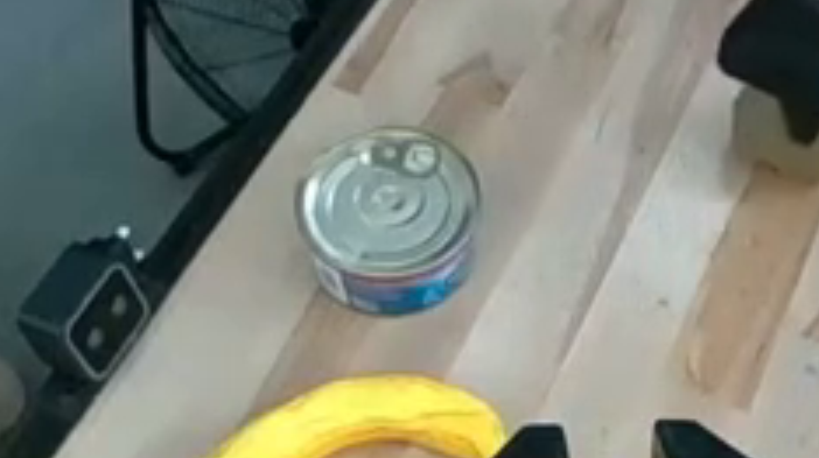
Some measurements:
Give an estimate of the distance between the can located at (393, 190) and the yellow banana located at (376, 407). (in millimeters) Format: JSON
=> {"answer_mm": 107}
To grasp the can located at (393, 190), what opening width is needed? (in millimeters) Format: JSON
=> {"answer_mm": 82}
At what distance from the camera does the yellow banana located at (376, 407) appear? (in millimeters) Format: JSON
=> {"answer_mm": 484}
